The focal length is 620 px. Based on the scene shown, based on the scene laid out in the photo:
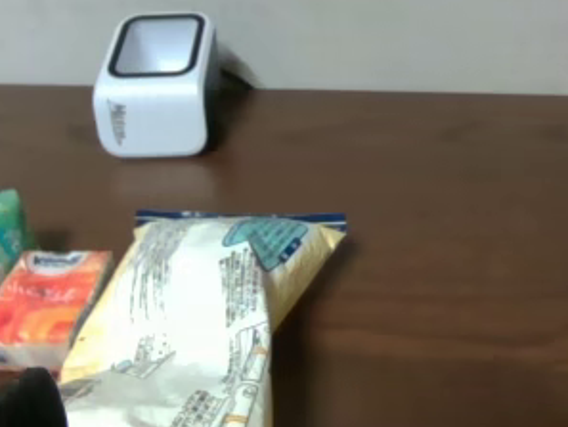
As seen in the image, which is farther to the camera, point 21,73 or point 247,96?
point 21,73

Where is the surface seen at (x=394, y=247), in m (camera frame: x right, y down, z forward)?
(0.072, 0.022, 0.395)

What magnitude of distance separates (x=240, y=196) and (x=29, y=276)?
0.514 feet

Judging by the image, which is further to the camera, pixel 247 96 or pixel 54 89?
pixel 54 89

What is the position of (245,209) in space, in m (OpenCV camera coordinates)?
(-0.025, -0.003, 0.449)

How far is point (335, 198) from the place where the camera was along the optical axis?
1.476 feet

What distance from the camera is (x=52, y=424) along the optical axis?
0.094m

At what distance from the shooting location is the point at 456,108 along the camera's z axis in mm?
560

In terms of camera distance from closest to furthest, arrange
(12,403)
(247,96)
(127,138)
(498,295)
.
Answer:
(12,403), (498,295), (127,138), (247,96)

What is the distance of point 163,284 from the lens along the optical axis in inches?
12.37

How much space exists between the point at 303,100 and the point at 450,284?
0.965 feet

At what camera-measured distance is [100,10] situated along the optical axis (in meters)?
0.627

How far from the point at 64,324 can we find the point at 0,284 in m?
0.061

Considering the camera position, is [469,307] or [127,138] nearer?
[469,307]

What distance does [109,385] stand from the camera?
265 mm

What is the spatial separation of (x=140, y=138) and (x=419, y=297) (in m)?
0.273

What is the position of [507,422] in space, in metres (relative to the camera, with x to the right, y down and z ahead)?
(0.103, 0.096, 0.278)

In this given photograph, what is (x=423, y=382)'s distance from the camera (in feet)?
0.999

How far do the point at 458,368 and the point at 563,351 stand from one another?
56mm

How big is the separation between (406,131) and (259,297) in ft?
0.975

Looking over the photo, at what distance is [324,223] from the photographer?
37.2 centimetres

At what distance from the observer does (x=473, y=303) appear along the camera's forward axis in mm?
345

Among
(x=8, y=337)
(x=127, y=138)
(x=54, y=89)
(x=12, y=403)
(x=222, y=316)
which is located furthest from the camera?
(x=54, y=89)
